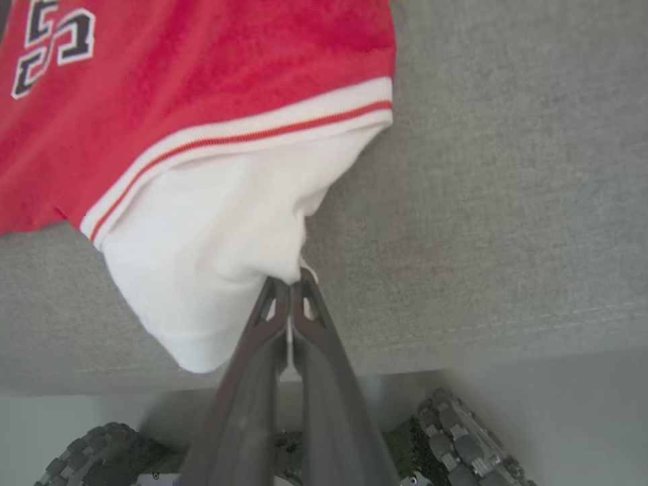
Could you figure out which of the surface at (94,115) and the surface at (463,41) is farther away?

The surface at (94,115) is further away.

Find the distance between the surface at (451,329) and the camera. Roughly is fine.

I'd estimate 155 millimetres.

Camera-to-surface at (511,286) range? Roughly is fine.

143 millimetres or so.

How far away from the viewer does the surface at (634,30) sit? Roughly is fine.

Looks like 117 millimetres.

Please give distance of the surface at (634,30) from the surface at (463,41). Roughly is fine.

Straight line: 58 millimetres.

